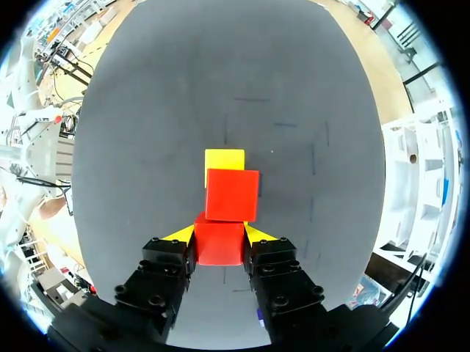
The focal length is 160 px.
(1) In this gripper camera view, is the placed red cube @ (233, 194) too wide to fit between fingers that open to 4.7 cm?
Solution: No
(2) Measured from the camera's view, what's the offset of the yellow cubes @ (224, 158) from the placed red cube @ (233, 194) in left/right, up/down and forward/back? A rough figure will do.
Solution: Left: 1 cm / up: 2 cm / forward: 3 cm
